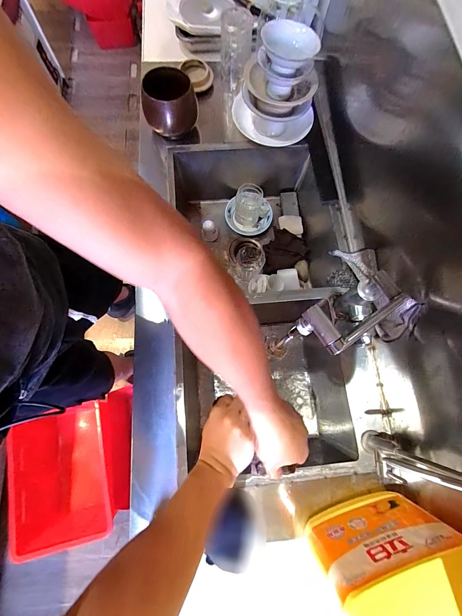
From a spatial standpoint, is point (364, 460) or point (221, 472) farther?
point (364, 460)

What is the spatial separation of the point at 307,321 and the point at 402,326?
220 millimetres

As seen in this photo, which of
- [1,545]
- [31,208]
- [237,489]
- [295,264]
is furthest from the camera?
[1,545]

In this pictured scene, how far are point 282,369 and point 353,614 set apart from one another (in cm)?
50.5

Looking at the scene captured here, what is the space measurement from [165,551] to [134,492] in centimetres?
24.2

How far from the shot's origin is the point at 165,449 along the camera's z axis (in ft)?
1.695

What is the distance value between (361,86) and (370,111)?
8.3 centimetres

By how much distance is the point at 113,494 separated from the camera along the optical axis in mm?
1093

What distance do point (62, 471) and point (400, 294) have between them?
154.8cm

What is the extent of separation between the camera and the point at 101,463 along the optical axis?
130.5 cm

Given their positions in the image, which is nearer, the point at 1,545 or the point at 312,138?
the point at 312,138

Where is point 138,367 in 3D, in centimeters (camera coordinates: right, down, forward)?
(-19.1, 12.1, 55.6)

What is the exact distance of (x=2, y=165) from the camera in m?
0.166

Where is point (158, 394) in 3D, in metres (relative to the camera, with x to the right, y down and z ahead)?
(-0.145, 0.173, 0.543)

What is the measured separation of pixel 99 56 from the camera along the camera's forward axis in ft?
6.059

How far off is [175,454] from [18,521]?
44.42 inches

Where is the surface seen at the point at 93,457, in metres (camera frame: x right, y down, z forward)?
(-0.663, 0.721, 1.307)

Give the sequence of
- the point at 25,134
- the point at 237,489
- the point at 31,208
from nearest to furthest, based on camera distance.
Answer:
the point at 25,134 < the point at 31,208 < the point at 237,489

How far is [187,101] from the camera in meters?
0.646

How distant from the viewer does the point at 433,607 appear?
29.4 cm

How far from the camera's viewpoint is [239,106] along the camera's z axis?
722 mm

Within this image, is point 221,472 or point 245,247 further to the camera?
point 245,247

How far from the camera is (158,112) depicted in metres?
0.656
